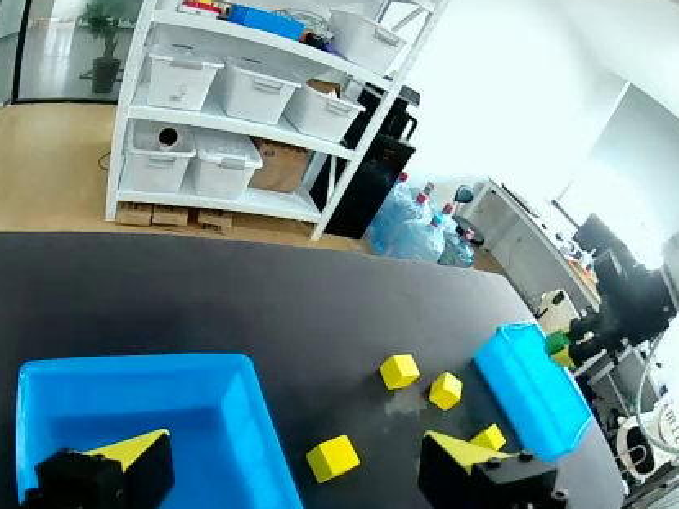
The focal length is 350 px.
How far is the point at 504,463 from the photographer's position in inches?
2.65

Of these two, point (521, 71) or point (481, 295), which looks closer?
point (481, 295)

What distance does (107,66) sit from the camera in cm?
196.9

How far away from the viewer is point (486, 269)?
2.941m

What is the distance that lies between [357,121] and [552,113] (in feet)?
7.321

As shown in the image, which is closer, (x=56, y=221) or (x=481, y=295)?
(x=481, y=295)

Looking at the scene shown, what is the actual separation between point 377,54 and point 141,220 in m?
1.300

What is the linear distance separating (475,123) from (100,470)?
289.9 centimetres

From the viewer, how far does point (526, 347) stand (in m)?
0.574

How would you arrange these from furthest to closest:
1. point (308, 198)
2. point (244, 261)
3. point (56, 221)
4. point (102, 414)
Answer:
1. point (308, 198)
2. point (56, 221)
3. point (244, 261)
4. point (102, 414)

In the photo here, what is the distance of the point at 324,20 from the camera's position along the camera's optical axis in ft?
4.554

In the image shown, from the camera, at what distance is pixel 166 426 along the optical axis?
22.2cm

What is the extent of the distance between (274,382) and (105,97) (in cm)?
295.1

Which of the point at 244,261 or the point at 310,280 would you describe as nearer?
the point at 244,261

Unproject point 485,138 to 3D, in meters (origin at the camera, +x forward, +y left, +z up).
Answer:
(2.597, -1.224, 1.000)

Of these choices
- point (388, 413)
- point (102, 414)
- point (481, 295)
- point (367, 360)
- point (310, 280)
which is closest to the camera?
point (102, 414)

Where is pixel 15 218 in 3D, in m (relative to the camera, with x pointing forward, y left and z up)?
(1.049, 1.445, 0.250)

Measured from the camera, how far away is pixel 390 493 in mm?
270

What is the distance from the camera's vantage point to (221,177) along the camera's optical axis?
1.475 metres

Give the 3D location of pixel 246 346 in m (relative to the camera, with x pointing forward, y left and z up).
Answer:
(0.329, 0.094, -0.091)

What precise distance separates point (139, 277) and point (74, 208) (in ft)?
4.670

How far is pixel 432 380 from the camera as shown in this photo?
42.6 centimetres

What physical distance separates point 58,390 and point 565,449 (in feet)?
1.890
